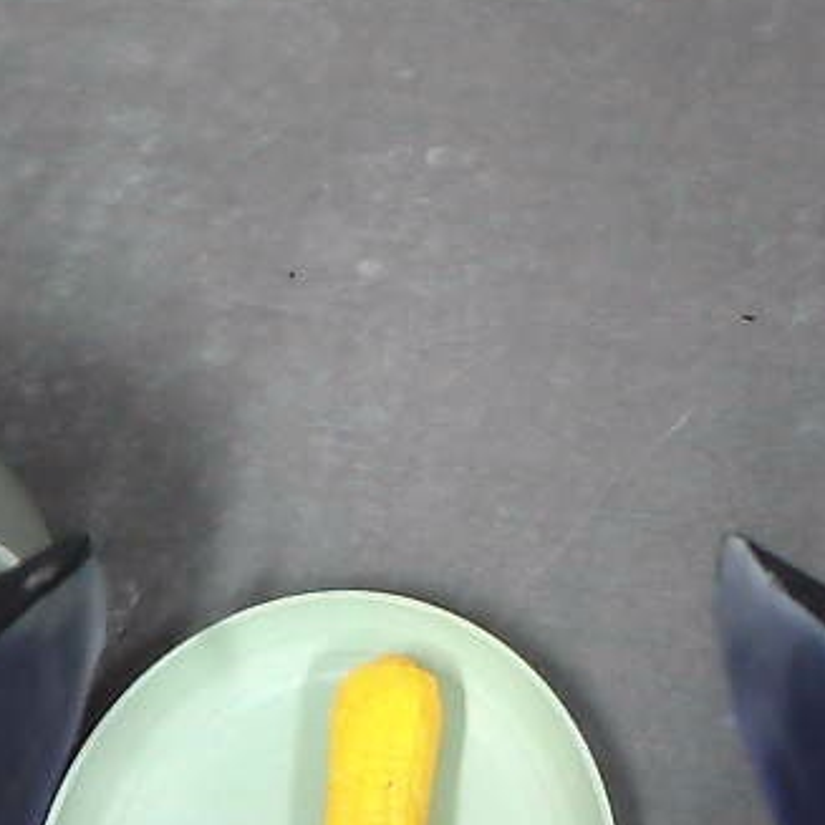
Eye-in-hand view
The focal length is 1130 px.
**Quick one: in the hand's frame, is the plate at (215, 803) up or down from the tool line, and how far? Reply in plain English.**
Estimate: 9.2 in down.

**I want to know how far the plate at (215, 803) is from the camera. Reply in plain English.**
Maybe 16.3 in.

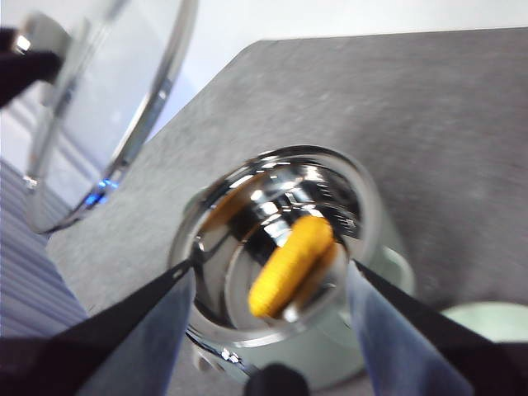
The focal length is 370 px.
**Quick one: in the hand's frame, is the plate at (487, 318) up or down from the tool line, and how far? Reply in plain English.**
Estimate: 6.1 in down.

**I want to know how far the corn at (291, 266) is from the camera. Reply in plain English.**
Maybe 15.5 in.

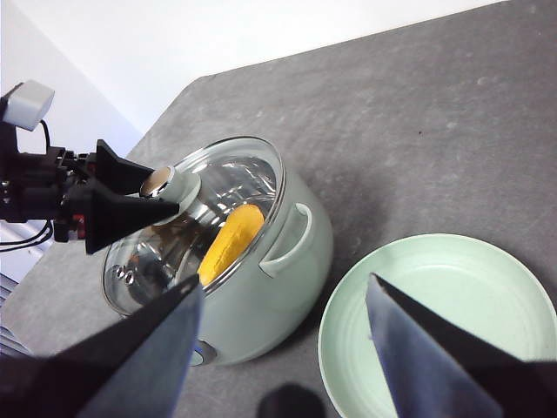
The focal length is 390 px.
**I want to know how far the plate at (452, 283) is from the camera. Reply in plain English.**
Maybe 14.5 in.

